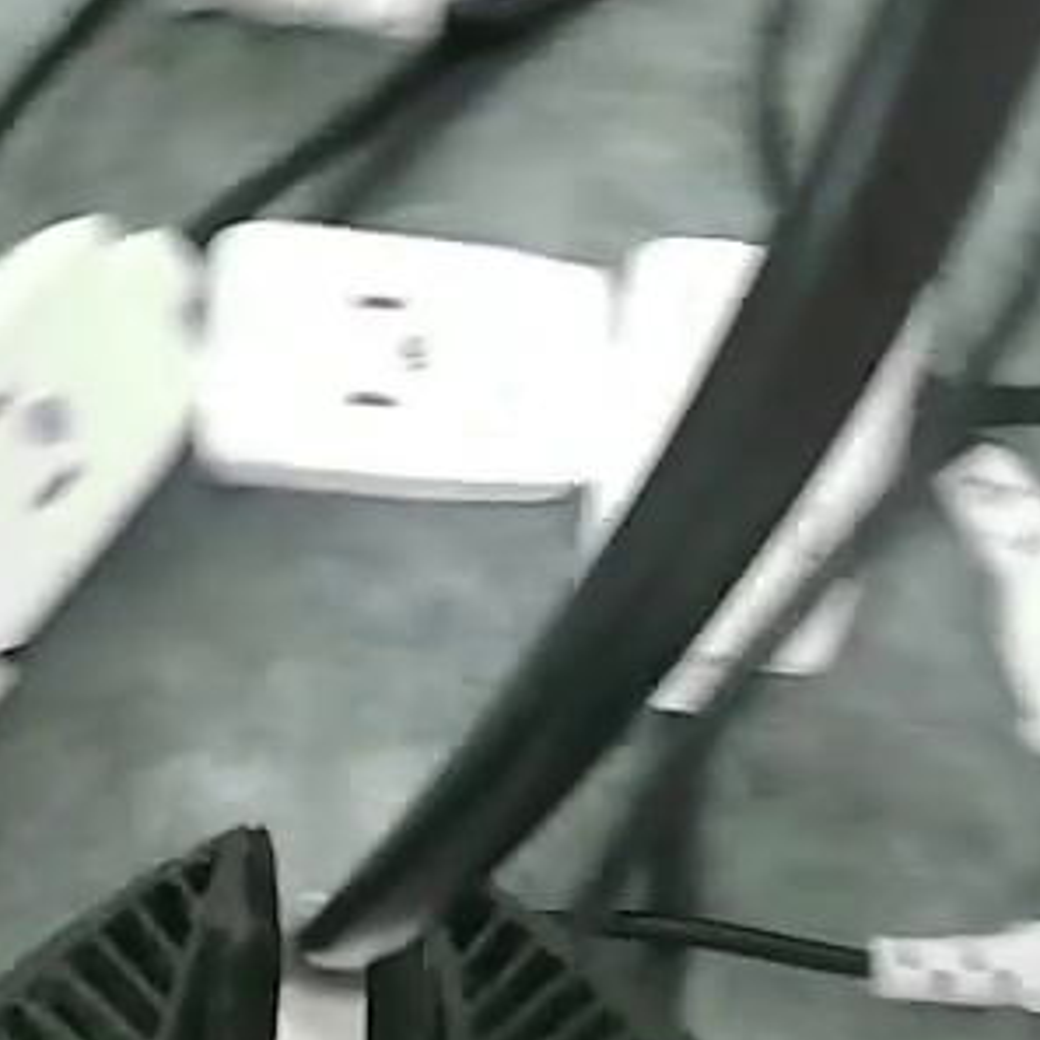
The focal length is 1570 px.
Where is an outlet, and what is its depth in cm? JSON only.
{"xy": [393, 369], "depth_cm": 19.5}
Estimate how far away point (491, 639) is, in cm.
21.3
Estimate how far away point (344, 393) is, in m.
0.20
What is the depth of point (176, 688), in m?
0.22
